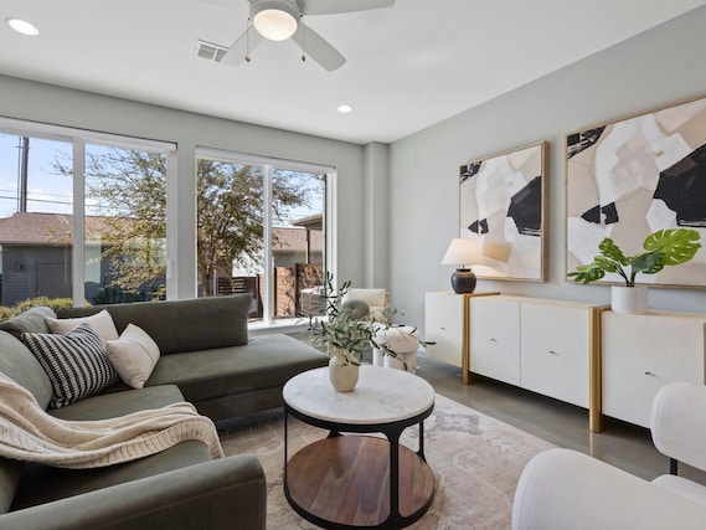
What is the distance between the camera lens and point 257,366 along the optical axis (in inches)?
93.6

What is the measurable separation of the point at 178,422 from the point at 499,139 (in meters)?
3.45

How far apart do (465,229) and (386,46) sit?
193 centimetres

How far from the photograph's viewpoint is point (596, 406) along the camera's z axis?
2428 millimetres

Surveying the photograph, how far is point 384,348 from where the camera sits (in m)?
1.76

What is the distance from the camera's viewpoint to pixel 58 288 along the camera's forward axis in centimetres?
314

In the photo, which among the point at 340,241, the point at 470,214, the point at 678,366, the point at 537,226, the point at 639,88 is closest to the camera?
the point at 678,366

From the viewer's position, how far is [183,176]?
364 cm

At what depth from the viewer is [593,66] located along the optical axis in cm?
280

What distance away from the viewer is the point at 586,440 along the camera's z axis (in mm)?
2334

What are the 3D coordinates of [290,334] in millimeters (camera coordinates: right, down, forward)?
(-748, 831, 4307)

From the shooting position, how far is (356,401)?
1657mm

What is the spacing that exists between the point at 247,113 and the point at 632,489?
395cm

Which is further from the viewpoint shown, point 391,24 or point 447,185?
point 447,185

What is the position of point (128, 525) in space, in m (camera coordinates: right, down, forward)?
(-0.48, 0.56, 0.75)

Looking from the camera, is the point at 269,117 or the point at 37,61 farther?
the point at 269,117

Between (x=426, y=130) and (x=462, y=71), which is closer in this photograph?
(x=462, y=71)

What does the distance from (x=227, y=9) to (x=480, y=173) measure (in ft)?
8.43

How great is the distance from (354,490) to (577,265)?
7.76ft

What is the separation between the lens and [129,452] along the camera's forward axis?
125 centimetres

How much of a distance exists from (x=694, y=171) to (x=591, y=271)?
32.7 inches

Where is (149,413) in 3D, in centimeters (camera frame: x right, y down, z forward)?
(-86, 63, 150)

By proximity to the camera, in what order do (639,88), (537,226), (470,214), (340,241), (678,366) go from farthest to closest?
(340,241) > (470,214) > (537,226) > (639,88) > (678,366)
